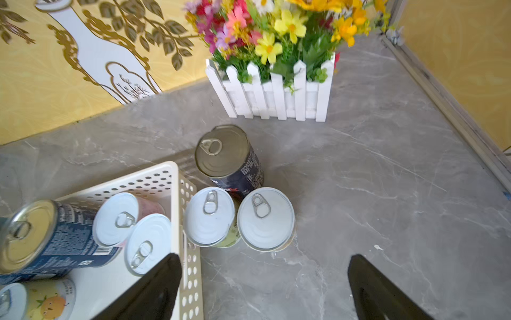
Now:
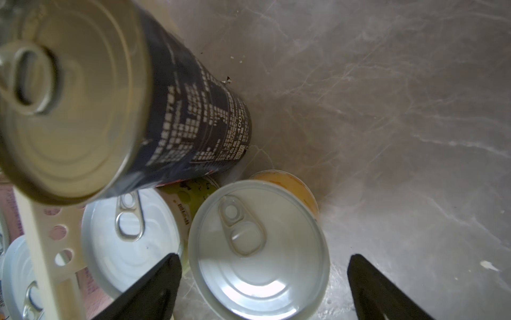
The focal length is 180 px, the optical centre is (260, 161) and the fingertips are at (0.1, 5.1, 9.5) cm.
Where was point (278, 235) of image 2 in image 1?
[275, 209]
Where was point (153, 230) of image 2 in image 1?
[221, 210]
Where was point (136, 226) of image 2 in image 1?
[213, 208]
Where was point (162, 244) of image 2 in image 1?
[224, 218]
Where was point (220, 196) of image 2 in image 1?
[253, 194]
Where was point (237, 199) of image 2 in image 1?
[260, 195]
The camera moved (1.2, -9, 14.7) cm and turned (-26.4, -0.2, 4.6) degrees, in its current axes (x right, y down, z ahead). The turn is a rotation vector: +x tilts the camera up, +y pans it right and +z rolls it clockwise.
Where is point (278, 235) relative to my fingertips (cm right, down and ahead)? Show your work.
In image 1: (275, 209)
Lens distortion: small
With the camera's turn undone = (275, 209) rotated by (26.4, 0.2, -4.6) degrees = (276, 123)
Parallax in y = 123 - 235 = -112 px
Pixels from centre = 123 - 161 = -38 px
Depth = (focal length × move down - pixels from centre × move ahead) / parallax = (180 × (-9) - (-38) × 14.7) / (-112) = (-1620 - (-558.6)) / (-112) = -1061.4 / (-112) = 9.5 cm
Right of the camera ≈ 0.9 cm
Down from the camera ≈ 3.6 cm
Offset = (right, down, depth) - fingertips = (0.9, 3.6, 9.5) - (0.1, 5.1, 9.5) = (0.8, -1.5, 0.0) cm
Between the fingers? maybe
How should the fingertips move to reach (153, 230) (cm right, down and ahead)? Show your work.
In image 1: (221, 210)
Lens distortion: small
With the camera's turn undone = (221, 210) rotated by (26.4, 0.2, -4.6) degrees = (223, 128)
Parallax in y = 128 - 230 = -102 px
Pixels from centre = 128 - 161 = -33 px
Depth = (focal length × move down - pixels from centre × move ahead) / parallax = (180 × (-9) - (-33) × 14.7) / (-102) = (-1620 - (-485.1)) / (-102) = -1134.9 / (-102) = 11.1 cm
Right of the camera ≈ -6.6 cm
Down from the camera ≈ 4.0 cm
Offset = (right, down, depth) - fingertips = (-6.6, 4.0, 11.1) - (0.1, 5.1, 9.5) = (-6.7, -1.1, 1.6) cm
Between the fingers? no
